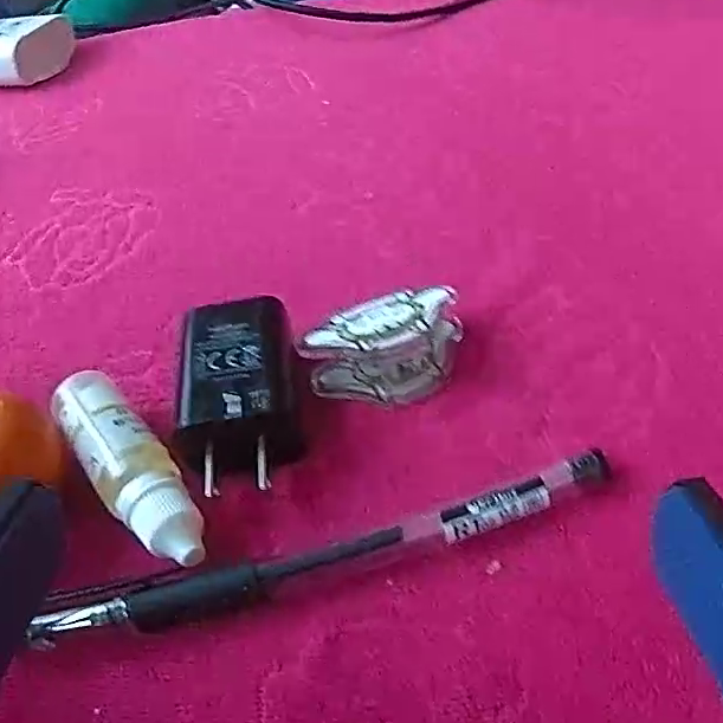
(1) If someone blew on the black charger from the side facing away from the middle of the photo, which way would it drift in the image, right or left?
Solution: right
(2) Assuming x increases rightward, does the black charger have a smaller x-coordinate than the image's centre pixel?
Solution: yes
